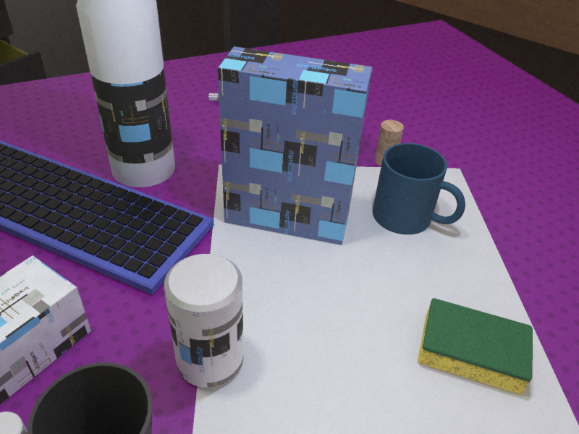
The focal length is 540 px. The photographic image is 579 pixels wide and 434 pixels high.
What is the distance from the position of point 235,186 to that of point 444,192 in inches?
12.03

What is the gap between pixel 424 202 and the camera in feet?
2.148

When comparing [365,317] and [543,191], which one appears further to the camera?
[543,191]

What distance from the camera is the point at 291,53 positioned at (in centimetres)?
106.7

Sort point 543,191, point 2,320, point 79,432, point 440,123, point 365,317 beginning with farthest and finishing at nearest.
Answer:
point 440,123 → point 543,191 → point 365,317 → point 2,320 → point 79,432

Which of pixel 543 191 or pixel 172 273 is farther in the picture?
pixel 543 191

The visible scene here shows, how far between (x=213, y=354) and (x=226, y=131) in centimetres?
24.7

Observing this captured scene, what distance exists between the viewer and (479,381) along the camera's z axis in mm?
530

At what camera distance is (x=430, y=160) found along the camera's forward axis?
686mm

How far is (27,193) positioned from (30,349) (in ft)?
0.867

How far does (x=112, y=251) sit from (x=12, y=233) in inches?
5.34

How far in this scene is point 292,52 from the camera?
107.2cm

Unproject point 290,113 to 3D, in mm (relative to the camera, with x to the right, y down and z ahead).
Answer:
(1, -109, 561)

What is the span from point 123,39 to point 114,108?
92 millimetres

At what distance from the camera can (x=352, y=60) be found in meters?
1.059

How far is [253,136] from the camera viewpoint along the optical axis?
1.936 ft

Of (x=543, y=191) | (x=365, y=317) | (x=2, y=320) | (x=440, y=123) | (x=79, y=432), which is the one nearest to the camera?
(x=79, y=432)

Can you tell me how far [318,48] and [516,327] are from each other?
72.9 centimetres

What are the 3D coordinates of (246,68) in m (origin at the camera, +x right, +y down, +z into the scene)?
(-0.044, -0.152, 0.547)

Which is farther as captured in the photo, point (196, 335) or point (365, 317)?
point (365, 317)

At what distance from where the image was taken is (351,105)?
53.9 cm

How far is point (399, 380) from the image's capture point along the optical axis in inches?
20.81

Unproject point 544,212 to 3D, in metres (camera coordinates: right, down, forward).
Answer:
(0.350, -0.006, 0.736)
